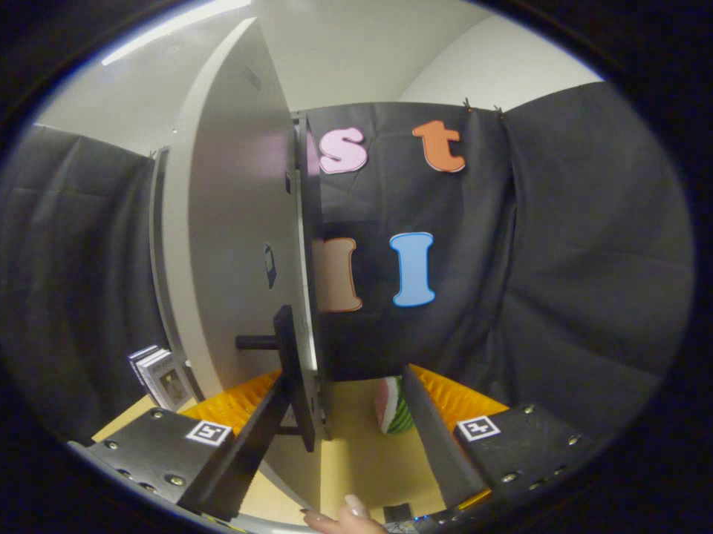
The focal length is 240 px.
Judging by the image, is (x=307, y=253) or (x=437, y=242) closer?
(x=307, y=253)

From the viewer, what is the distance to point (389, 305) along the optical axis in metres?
0.848

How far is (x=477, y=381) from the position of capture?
2.878 feet

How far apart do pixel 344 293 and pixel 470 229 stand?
0.510m

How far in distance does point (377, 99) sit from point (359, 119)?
0.705 metres

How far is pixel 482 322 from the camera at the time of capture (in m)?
0.836

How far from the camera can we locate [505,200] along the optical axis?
735 millimetres

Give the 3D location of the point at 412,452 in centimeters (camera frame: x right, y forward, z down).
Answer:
(15.9, 44.8, 56.4)

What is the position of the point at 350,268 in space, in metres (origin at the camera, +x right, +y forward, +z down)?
(-0.019, 0.820, 0.007)

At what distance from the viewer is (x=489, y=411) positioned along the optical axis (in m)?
0.080

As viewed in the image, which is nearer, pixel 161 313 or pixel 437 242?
pixel 161 313

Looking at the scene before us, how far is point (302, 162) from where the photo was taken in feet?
1.292

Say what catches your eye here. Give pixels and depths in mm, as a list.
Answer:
- light tan tabletop (359, 445): 501 mm

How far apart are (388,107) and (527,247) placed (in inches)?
30.94

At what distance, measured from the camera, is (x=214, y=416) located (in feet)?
0.250

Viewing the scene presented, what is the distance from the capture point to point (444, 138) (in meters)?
0.730

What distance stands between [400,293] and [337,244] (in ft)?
0.961

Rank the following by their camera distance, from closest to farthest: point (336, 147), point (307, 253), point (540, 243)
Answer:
point (307, 253)
point (540, 243)
point (336, 147)
